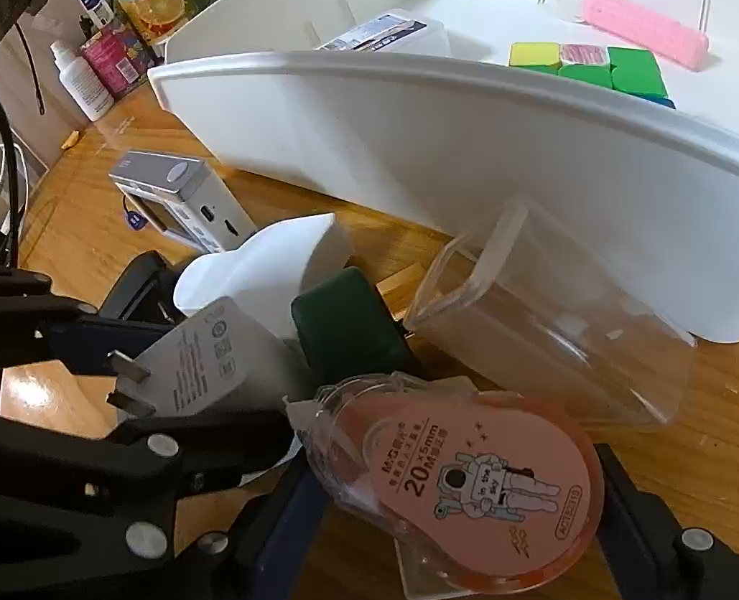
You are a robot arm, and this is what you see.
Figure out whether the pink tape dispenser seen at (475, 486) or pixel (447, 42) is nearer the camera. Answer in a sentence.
That would be the pink tape dispenser seen at (475, 486).
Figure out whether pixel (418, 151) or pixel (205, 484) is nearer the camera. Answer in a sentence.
That would be pixel (205, 484).
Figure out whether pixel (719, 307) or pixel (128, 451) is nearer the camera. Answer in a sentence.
That would be pixel (128, 451).
